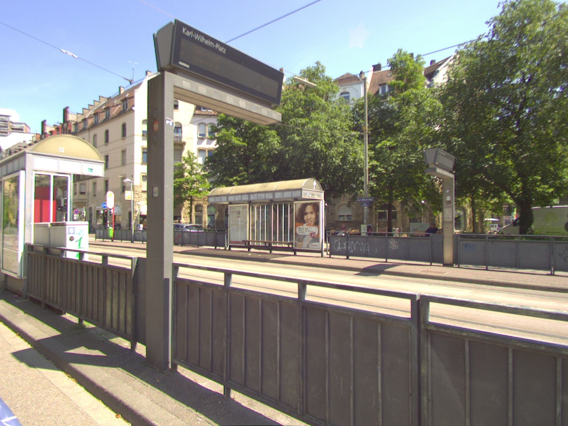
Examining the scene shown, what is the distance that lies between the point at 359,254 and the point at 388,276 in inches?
115

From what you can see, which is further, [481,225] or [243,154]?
[481,225]

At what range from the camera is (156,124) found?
3254 mm

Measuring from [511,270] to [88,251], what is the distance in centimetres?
1047

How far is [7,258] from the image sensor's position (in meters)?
6.40

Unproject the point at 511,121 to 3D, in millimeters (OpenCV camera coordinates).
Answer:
(10766, -4246, 17600)

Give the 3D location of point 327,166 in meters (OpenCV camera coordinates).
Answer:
(2.78, -2.95, 23.35)

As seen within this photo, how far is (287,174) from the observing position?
28.1 meters

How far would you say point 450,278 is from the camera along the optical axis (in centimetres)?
900

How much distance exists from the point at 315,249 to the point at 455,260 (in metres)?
4.77

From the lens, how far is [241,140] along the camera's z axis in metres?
29.1

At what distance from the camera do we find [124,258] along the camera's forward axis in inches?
567

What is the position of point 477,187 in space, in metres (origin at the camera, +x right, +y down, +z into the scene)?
(9.94, -1.25, 18.95)

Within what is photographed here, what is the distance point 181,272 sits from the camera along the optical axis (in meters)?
10.3

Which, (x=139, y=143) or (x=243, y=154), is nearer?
(x=243, y=154)

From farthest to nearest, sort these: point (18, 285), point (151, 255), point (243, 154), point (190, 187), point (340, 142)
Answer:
1. point (190, 187)
2. point (243, 154)
3. point (340, 142)
4. point (151, 255)
5. point (18, 285)

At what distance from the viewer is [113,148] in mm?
46414

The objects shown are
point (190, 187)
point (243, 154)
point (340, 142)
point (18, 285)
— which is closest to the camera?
point (18, 285)

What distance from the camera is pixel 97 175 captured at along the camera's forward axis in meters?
6.96

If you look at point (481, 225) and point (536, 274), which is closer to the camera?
point (536, 274)

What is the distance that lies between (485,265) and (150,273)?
9.53 m

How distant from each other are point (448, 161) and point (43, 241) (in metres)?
9.91

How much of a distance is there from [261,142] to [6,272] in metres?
25.1
